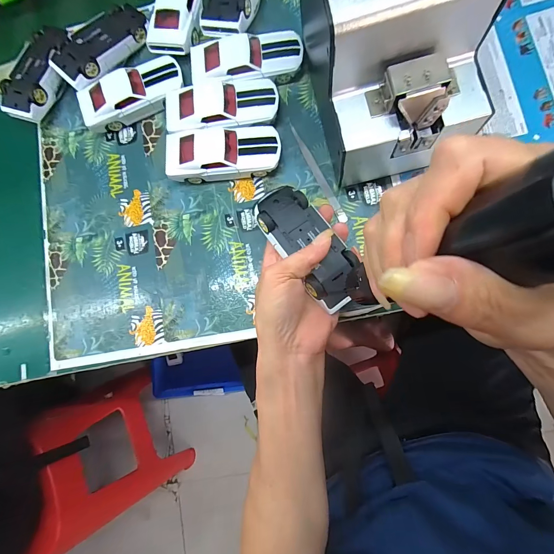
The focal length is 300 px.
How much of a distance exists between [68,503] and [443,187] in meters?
0.87

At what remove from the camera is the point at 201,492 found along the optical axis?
105.0 centimetres

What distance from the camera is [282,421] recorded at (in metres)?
0.27

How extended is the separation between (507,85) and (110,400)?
1067mm

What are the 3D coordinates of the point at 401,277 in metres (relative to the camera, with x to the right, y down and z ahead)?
(0.040, 0.000, 0.099)

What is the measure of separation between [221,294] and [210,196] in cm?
11.7

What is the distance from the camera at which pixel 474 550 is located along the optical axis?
0.26 meters

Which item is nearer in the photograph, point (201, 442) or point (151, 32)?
point (151, 32)

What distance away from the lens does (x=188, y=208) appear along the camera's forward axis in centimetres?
36.1

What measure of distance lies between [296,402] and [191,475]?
1023 millimetres

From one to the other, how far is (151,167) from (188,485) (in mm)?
1097

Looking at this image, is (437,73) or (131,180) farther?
(131,180)

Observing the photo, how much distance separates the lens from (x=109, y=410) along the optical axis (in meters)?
0.83

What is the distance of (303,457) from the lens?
0.903 feet

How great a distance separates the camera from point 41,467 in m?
0.60

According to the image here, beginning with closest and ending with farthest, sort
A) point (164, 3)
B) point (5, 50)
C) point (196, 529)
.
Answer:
1. point (164, 3)
2. point (5, 50)
3. point (196, 529)

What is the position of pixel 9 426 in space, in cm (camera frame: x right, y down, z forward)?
(-48.4, 27.0, 55.1)

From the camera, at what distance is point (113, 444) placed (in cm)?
117.9

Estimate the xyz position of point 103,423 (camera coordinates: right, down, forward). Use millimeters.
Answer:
(-651, 549, 1142)

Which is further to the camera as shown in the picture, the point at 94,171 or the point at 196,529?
the point at 196,529

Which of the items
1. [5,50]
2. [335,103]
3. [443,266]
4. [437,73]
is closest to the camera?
[443,266]

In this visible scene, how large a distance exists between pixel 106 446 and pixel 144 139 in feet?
4.00

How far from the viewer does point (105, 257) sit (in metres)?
0.37
